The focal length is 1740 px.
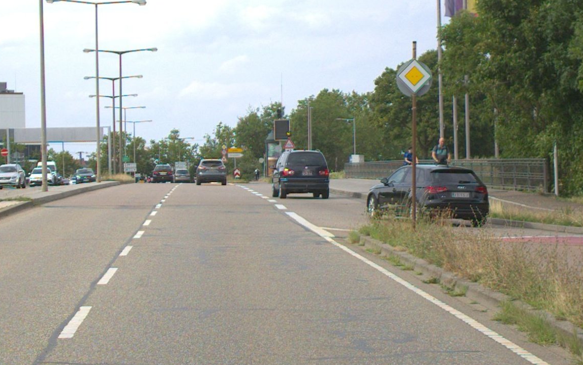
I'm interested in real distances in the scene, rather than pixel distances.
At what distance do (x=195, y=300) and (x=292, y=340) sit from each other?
3815mm

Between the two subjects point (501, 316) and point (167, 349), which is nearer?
point (167, 349)

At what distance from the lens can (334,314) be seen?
651 inches

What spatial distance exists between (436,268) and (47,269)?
16.7 ft

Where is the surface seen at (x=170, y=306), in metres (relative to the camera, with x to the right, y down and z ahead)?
(-1.20, 1.22, 17.28)

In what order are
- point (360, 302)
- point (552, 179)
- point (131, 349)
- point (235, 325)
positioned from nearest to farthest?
point (131, 349) < point (235, 325) < point (360, 302) < point (552, 179)

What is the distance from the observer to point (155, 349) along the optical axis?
13.6 metres

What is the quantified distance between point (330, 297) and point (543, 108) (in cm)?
3891

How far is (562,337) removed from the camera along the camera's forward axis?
1409 centimetres

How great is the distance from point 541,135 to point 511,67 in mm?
5818

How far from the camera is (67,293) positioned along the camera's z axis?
61.5ft

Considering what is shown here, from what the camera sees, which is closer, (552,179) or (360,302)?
(360,302)

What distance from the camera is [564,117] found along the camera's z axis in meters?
53.1

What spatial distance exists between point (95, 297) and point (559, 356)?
6.24 m

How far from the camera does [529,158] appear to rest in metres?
57.5

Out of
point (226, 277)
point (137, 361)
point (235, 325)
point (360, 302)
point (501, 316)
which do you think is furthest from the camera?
point (226, 277)

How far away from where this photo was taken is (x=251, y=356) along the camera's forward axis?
13.2 meters

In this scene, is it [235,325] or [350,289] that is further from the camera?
[350,289]

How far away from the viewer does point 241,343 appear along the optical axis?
14101 mm

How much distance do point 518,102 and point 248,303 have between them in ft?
146

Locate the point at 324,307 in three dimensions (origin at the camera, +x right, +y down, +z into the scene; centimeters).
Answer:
(33, 124, 1736)

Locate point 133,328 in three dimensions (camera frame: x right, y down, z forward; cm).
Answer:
(-138, 126, 1517)

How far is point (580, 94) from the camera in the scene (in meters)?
50.1
